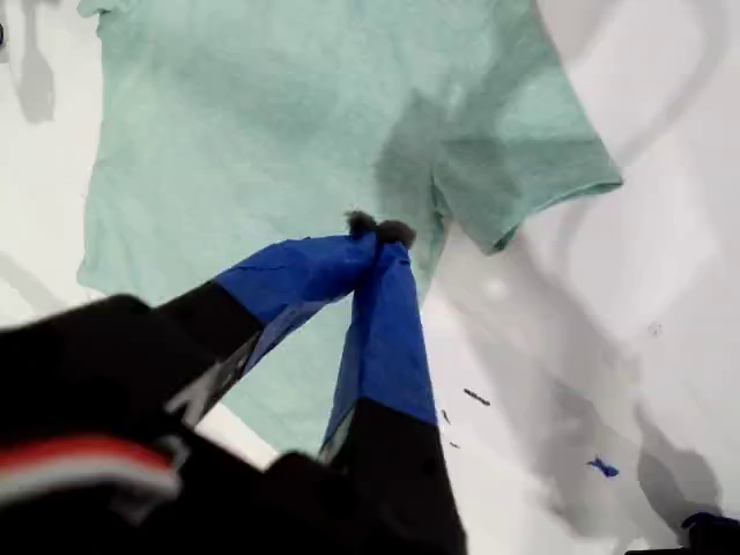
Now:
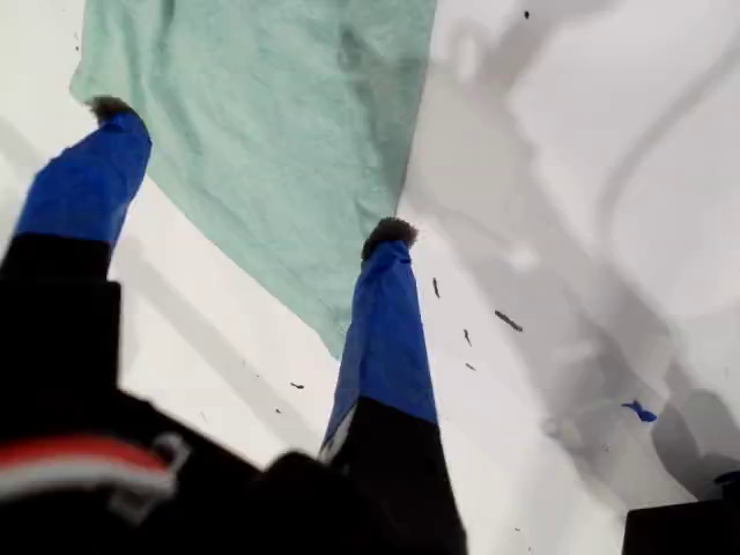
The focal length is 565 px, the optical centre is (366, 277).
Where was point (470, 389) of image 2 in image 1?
[458, 464]
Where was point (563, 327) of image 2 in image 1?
[523, 395]
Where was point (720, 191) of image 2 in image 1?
[616, 263]
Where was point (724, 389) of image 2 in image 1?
[668, 430]
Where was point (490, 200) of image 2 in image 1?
[440, 295]
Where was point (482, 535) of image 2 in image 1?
out of view
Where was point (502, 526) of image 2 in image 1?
out of view
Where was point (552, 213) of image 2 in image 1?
[491, 298]
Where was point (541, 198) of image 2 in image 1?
[480, 287]
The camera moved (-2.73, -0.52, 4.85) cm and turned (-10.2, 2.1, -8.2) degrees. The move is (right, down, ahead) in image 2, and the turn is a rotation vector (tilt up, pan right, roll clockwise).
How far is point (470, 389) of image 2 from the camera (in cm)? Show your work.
Match in image 1: (458, 464)
Lens distortion: small
Corrected for the turn = (458, 464) rotated by (10.2, -2.1, 8.2) degrees = (414, 366)
Parallax in x = 414 - 470 = -56 px
Pixels from centre = 414 - 366 = 48 px
Depth = (focal length * move right - pixels from centre * move ahead) / parallax = (565 * (-2.73) - 48 * 4.85) / (-56) = (-1542.45 - 232.8) / (-56) = -1775.25 / (-56) = 31.7 cm
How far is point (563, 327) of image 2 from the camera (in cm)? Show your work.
Match in image 1: (523, 395)
Lens distortion: small
Corrected for the turn = (523, 395) rotated by (10.2, -2.1, 8.2) degrees = (487, 311)
Parallax in x = 487 - 563 = -76 px
Pixels from centre = 487 - 366 = 121 px
Depth = (focal length * move right - pixels from centre * move ahead) / parallax = (565 * (-2.73) - 121 * 4.85) / (-76) = (-1542.45 - 586.85) / (-76) = -2129.3 / (-76) = 28.0 cm
